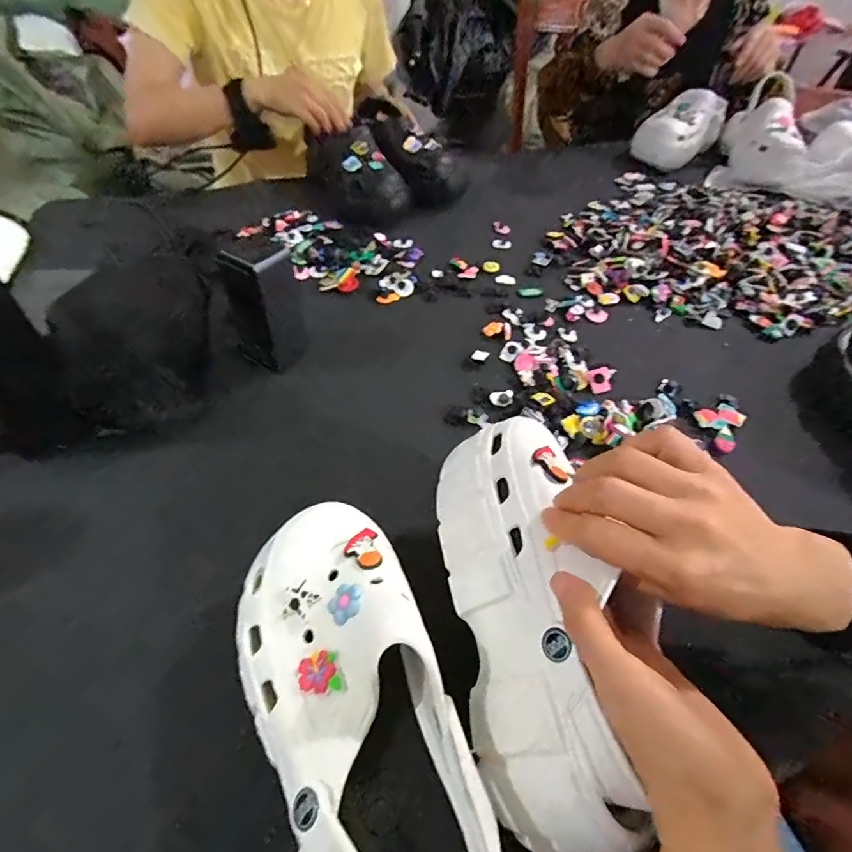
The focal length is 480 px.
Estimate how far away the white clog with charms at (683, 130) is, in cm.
100.9
